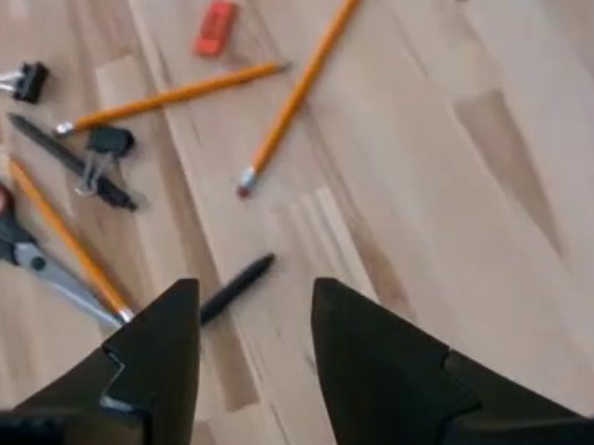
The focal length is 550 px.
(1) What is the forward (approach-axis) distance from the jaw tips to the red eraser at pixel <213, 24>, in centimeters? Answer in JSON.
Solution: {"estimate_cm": 35.0}
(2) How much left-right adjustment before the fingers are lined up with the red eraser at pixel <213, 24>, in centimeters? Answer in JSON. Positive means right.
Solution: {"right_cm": -1.4}
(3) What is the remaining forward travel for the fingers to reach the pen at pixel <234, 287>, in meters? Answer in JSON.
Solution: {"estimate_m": 0.217}
